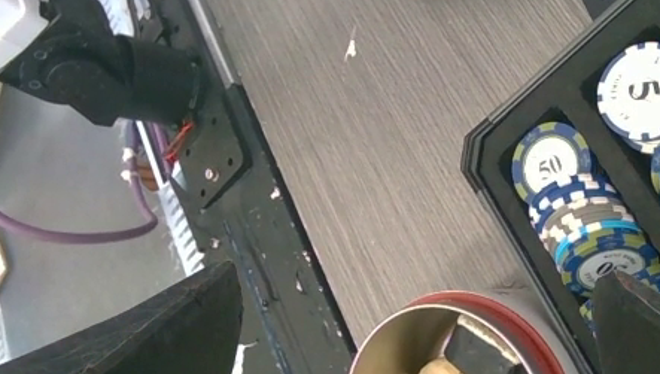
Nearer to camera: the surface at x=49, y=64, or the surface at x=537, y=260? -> The surface at x=537, y=260
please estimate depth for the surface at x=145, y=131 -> 60.8 cm
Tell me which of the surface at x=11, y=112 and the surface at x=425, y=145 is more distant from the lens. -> The surface at x=11, y=112
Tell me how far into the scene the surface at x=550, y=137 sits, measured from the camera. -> 27.6 cm
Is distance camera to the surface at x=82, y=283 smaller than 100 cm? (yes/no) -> Yes
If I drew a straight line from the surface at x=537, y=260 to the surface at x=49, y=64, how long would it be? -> 33.4 cm
